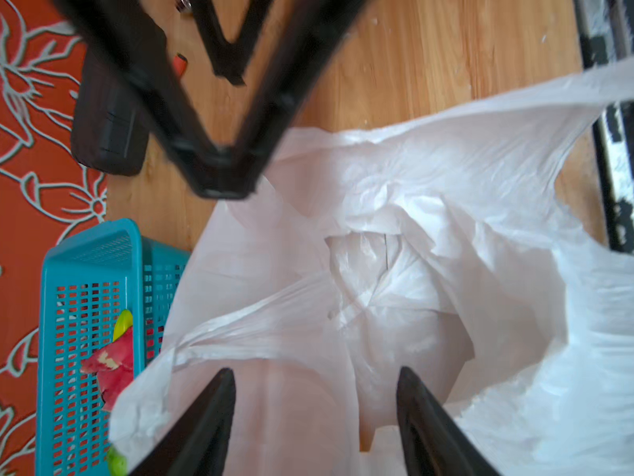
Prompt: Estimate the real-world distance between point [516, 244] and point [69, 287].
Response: Somewhere around 56.0 centimeters.

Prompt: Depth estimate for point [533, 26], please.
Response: 20.5 centimeters.

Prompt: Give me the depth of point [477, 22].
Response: Point [477, 22] sits about 22.3 centimeters away.

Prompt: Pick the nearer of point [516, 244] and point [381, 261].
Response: Point [516, 244] is closer.

